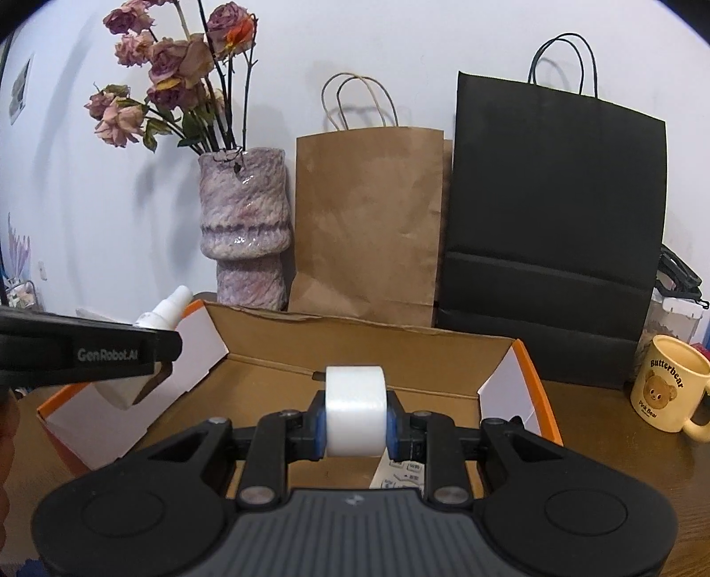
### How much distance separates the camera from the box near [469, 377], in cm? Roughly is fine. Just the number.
29

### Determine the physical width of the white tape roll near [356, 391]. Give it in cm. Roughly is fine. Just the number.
2

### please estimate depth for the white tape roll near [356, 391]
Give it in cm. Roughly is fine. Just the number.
12

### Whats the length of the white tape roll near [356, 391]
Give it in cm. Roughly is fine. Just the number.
4

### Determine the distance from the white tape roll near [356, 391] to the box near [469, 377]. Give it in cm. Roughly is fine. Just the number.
20

